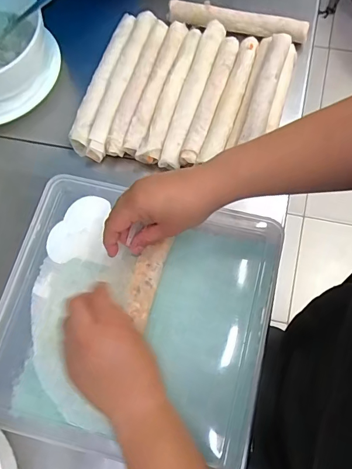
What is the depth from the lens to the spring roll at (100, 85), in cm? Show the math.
Opposite edges: (127, 13), (74, 150)
Physical span parallel to the image plane ≈ 19.8 cm
Span in the image = √((127 - 74)² + (150 - 13)²) = 147 px
Focal length ≈ 380 px
Distance from the camera = focal length · physical span / span in the image = 380 · 19.8 / 147 = 51.2 cm
